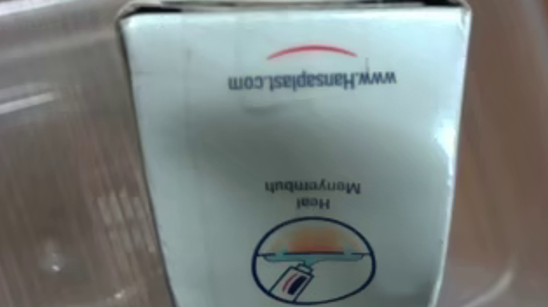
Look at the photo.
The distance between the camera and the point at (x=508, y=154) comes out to 299 millimeters.
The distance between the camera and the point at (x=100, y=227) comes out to 222 millimeters.
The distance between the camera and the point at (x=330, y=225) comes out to 60 millimeters.
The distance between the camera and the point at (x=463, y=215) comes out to 286 millimeters.
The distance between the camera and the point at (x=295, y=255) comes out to 61 millimeters.
